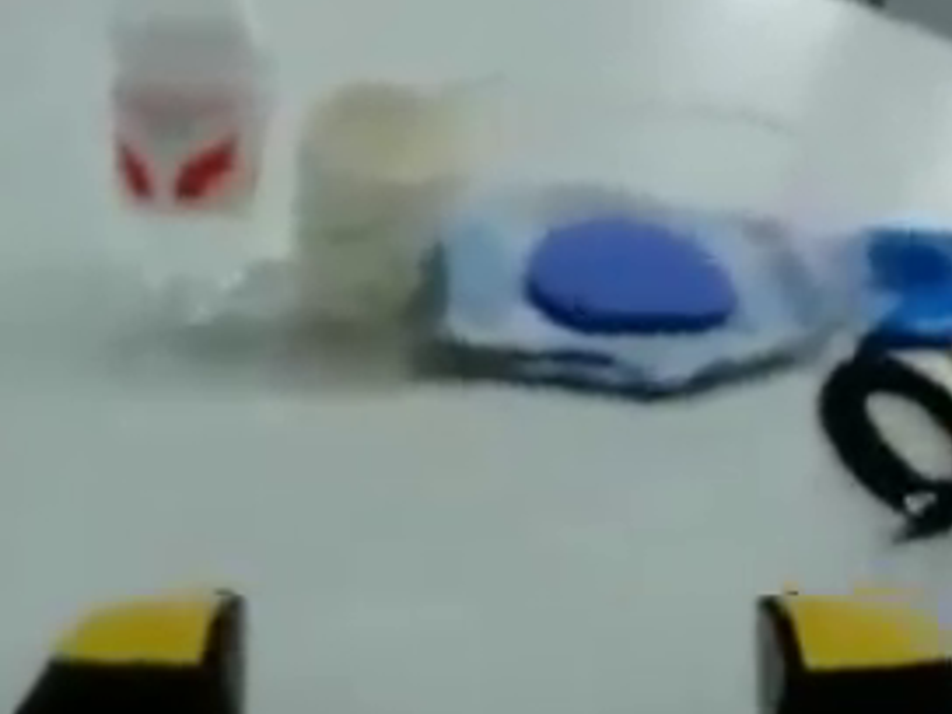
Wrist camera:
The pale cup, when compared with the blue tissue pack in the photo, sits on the left.
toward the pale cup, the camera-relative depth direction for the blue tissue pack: closer
